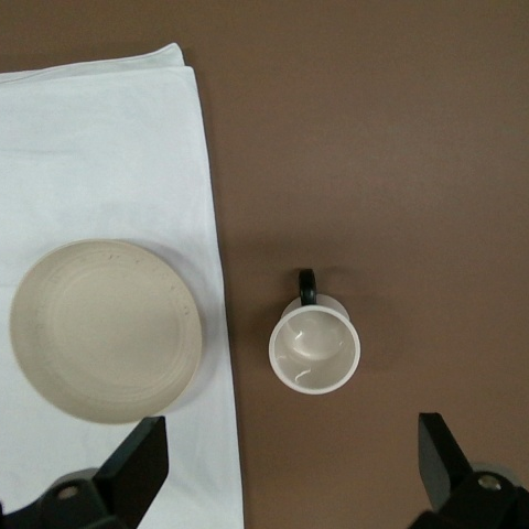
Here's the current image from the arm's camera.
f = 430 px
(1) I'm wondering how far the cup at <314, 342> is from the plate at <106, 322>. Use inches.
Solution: Estimated: 10.0in.
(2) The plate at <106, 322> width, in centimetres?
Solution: Just about 22.7cm.
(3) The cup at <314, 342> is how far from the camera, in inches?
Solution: About 20.7in from the camera.
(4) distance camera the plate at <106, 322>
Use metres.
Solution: Depth: 0.516m.
